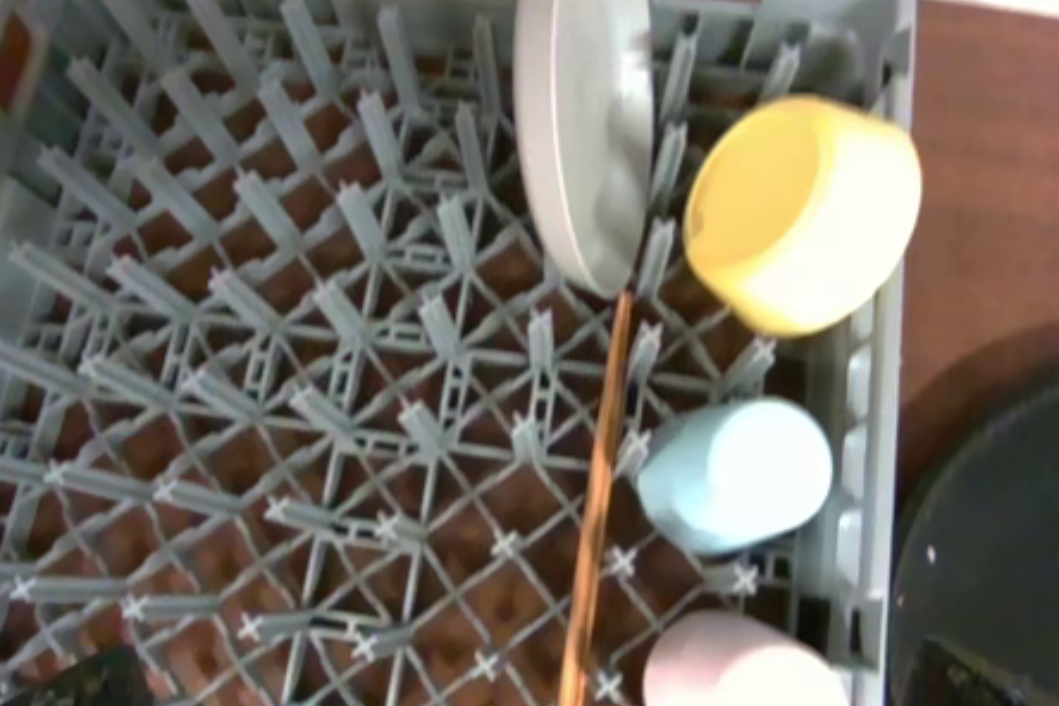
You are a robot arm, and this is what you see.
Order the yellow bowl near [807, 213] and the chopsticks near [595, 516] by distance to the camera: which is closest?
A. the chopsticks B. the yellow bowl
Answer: B
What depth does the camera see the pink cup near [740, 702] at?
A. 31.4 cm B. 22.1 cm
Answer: A
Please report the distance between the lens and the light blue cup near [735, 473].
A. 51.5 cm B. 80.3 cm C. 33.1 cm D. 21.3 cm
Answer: C
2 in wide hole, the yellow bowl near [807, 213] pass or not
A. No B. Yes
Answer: A
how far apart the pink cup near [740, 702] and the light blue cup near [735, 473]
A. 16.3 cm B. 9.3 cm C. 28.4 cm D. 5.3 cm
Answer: B
